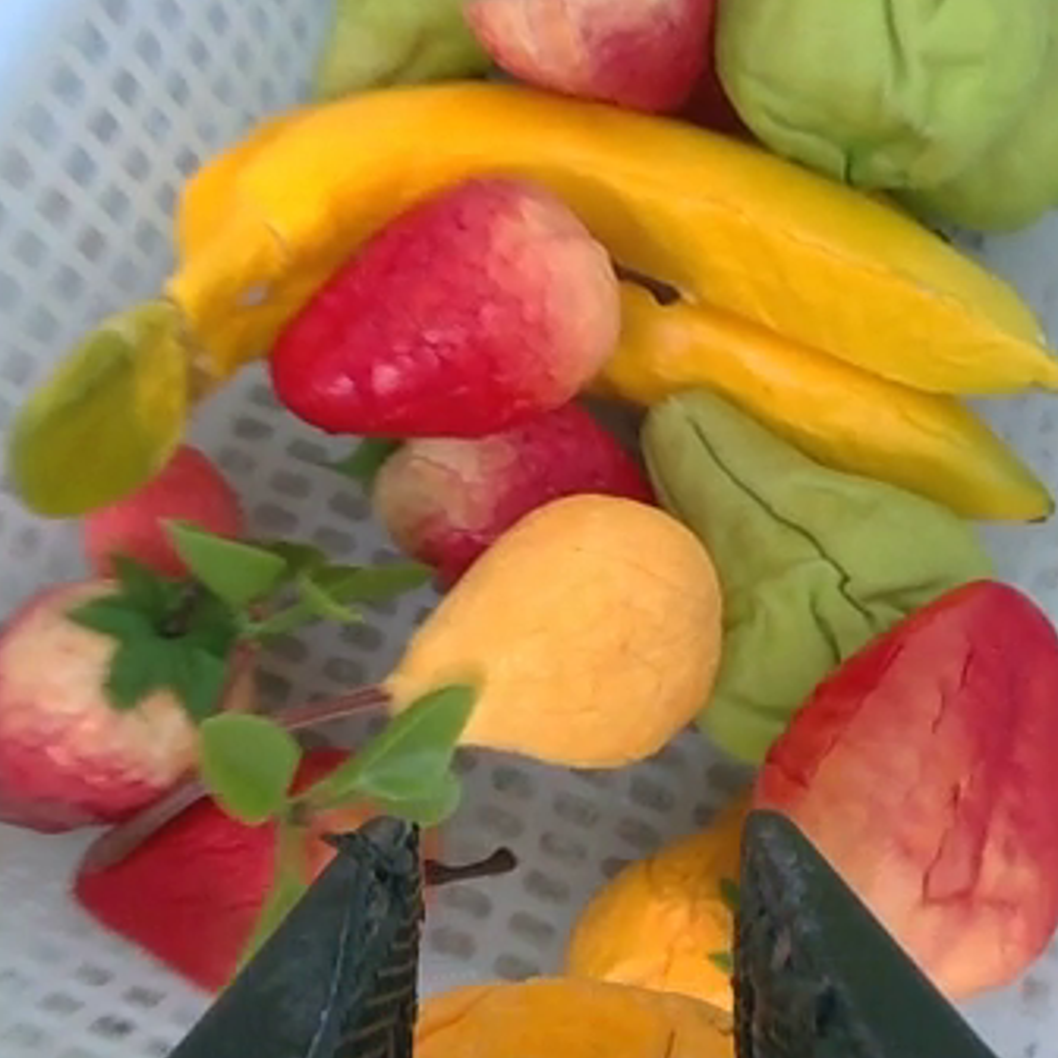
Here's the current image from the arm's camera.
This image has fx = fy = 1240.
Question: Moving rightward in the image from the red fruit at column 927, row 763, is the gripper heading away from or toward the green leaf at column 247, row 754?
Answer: away from

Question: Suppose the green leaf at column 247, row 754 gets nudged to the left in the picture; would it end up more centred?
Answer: no

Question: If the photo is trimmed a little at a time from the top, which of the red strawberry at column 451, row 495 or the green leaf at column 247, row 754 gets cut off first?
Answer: the red strawberry

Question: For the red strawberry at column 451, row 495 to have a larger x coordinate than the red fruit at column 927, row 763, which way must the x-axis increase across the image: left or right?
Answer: left

